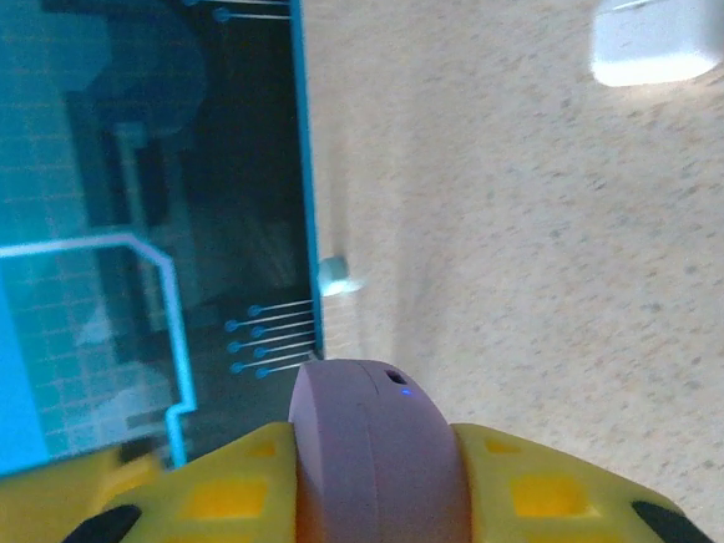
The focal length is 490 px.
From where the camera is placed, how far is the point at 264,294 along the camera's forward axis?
2.575ft

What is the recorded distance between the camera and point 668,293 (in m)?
0.224

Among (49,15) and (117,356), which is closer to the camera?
(49,15)

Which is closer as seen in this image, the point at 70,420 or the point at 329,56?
the point at 329,56

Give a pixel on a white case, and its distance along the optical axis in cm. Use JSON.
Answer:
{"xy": [668, 23], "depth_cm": 18.5}

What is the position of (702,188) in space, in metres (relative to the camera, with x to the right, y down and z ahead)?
(0.146, -0.036, 0.203)

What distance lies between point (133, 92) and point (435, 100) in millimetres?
459

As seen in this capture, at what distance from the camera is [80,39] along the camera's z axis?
2.004 ft

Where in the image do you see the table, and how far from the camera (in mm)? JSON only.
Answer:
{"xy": [536, 278], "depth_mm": 305}

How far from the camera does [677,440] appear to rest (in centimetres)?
23.1

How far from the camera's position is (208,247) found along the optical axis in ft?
2.405

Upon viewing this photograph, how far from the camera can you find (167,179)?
27.13 inches

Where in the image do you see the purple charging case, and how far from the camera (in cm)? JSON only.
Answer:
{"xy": [374, 466], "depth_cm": 7.0}

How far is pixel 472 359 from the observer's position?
385mm

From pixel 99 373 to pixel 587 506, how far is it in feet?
2.557

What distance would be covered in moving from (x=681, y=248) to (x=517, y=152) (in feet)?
0.391

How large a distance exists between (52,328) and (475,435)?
0.743m

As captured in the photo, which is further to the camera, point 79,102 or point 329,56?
point 79,102

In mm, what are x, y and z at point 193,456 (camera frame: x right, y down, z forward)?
(-273, 301, 798)

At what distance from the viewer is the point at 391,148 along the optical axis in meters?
0.458
